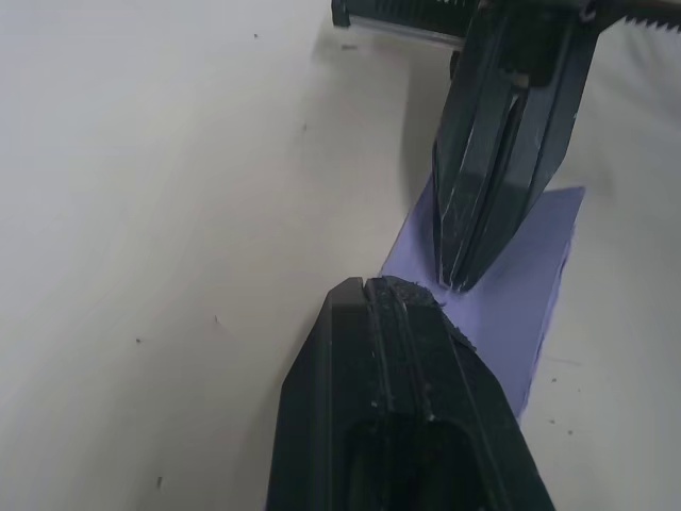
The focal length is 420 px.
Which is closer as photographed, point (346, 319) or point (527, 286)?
point (346, 319)

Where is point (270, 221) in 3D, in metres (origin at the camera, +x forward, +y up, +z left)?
(0.111, 0.009, 0.019)

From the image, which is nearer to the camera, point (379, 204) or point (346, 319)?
point (346, 319)

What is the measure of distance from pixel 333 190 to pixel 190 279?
0.05 metres

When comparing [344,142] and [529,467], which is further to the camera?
[344,142]

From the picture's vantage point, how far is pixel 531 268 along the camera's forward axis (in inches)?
4.35

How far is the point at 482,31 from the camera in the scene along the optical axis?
0.11 metres

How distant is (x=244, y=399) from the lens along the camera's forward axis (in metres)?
0.09

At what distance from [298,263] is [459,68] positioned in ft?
0.21

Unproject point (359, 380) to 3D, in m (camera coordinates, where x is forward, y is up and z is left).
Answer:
(0.060, -0.018, -0.003)

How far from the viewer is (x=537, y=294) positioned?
0.348 feet

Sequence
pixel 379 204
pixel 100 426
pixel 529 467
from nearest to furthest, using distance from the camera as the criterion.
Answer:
pixel 529 467, pixel 100 426, pixel 379 204

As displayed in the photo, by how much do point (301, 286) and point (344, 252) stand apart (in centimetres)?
1.5

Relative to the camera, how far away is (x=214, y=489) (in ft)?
0.27

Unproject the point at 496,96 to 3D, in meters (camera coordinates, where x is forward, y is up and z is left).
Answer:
(0.102, 0.039, -0.038)

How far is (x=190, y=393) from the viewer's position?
9.0 centimetres

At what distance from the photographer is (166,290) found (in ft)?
0.33

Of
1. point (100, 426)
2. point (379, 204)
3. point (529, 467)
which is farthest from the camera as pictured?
point (379, 204)

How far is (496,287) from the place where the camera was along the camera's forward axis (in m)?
0.11

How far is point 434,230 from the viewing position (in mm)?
113

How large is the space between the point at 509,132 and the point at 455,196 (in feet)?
0.07

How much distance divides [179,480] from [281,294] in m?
0.04

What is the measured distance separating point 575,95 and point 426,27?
0.05 m
